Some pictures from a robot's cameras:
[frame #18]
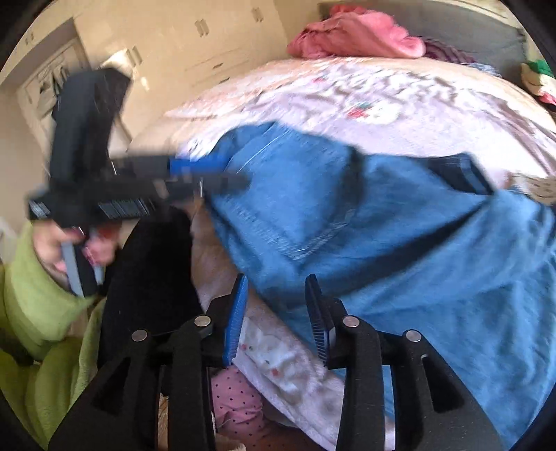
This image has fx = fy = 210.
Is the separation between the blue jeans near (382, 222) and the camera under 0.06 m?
No
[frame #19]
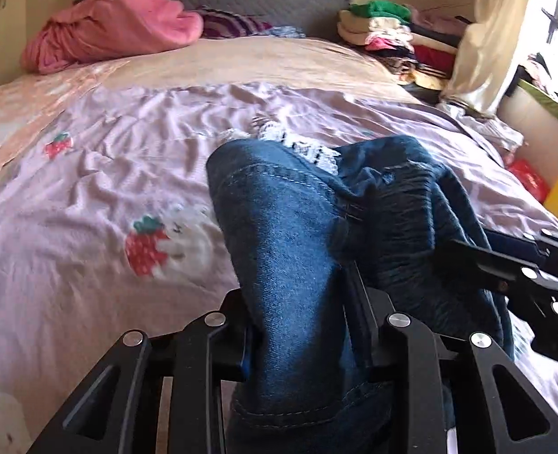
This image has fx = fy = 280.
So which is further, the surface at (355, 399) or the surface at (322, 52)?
surface at (322, 52)
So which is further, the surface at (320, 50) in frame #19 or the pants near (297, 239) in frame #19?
surface at (320, 50) in frame #19
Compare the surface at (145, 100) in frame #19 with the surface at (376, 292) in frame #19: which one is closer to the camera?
surface at (376, 292) in frame #19
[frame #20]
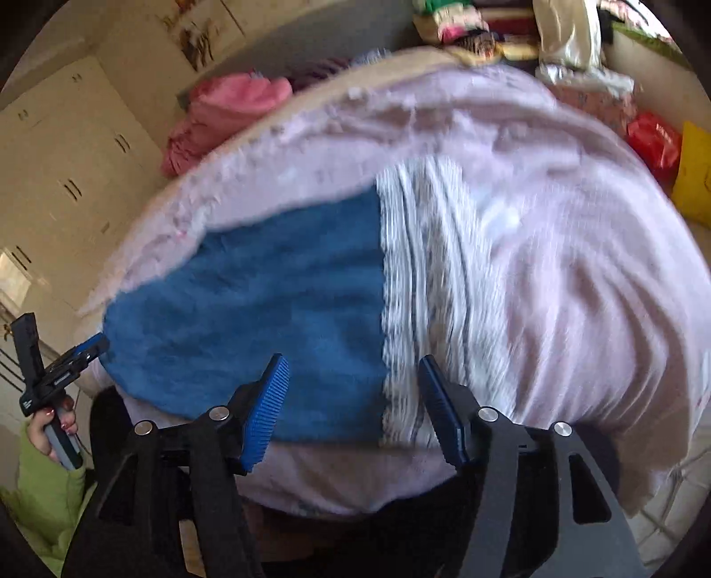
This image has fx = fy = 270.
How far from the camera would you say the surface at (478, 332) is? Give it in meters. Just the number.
0.135
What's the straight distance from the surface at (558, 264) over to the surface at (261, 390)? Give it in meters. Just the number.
0.181
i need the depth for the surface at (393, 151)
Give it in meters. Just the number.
0.293
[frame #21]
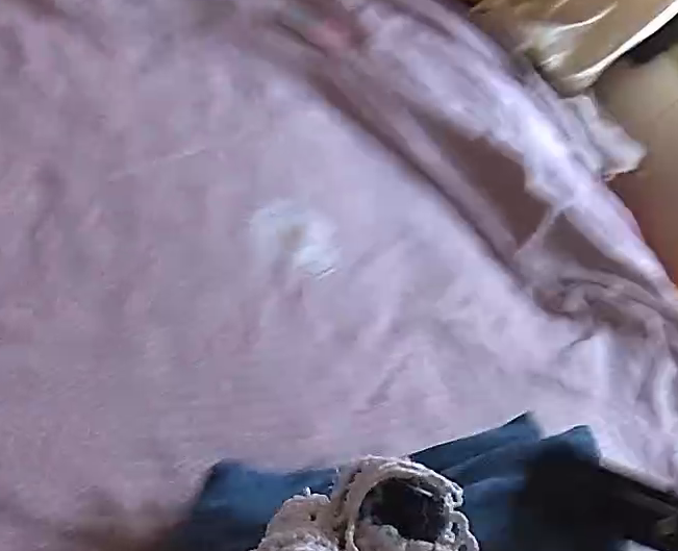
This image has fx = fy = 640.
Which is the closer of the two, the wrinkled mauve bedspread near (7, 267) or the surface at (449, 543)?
surface at (449, 543)
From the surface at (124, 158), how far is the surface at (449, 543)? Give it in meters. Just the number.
0.171
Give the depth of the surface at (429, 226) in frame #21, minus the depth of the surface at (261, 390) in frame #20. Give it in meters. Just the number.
0.230
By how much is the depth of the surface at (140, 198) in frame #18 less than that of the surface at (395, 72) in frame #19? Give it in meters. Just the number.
1.199
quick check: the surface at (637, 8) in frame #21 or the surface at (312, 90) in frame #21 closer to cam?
surface at (312, 90) in frame #21
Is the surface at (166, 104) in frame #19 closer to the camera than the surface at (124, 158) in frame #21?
No
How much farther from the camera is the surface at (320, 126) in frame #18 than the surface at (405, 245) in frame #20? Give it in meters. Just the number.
0.112
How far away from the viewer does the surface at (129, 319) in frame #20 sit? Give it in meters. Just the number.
0.289
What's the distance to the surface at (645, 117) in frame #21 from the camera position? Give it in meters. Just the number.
1.727
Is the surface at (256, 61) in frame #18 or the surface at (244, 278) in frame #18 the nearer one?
surface at (244, 278) in frame #18
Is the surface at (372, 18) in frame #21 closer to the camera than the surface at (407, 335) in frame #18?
No
